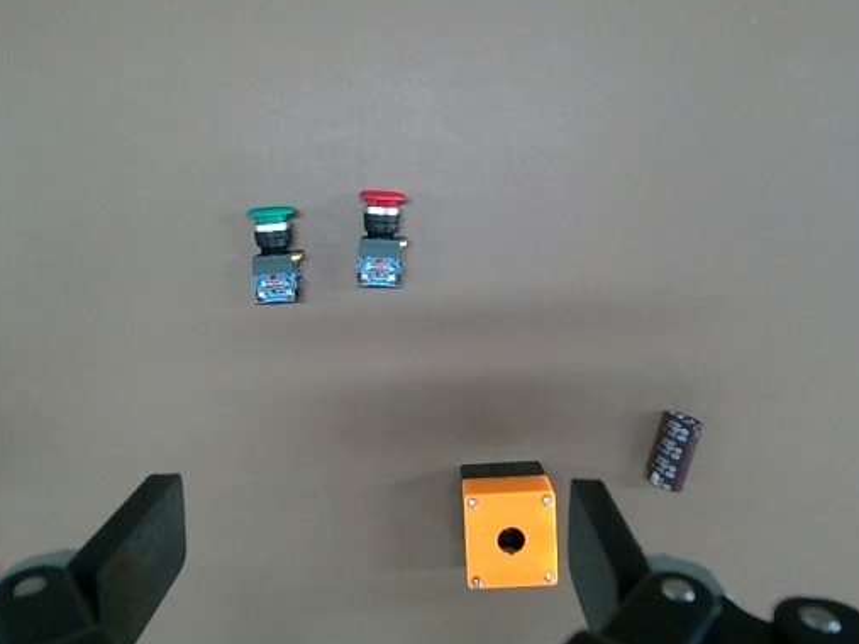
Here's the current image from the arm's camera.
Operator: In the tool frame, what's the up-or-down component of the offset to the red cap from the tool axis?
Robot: Up: 66 mm.
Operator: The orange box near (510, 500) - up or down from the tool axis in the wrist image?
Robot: Down.
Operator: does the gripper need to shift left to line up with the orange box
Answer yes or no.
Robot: No.
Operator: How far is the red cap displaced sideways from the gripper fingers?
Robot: Left: 27 mm.
